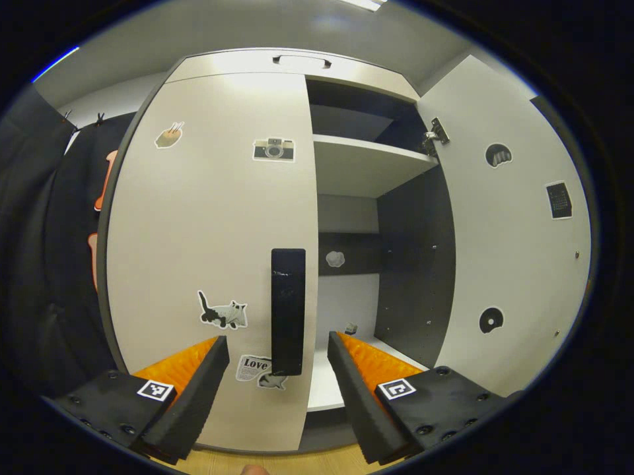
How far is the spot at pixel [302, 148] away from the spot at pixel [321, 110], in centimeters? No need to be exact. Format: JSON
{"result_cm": 26}
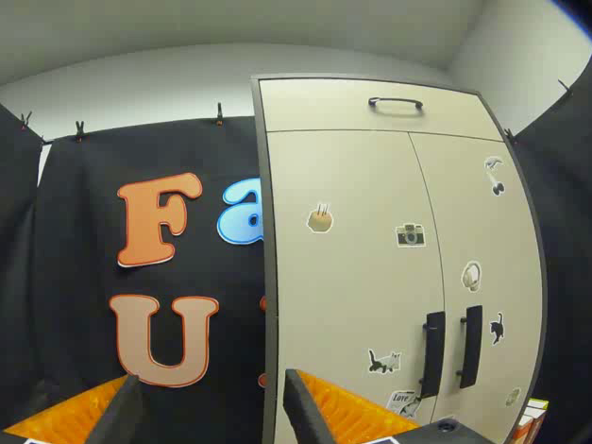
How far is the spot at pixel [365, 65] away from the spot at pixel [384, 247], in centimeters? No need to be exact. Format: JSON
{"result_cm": 198}
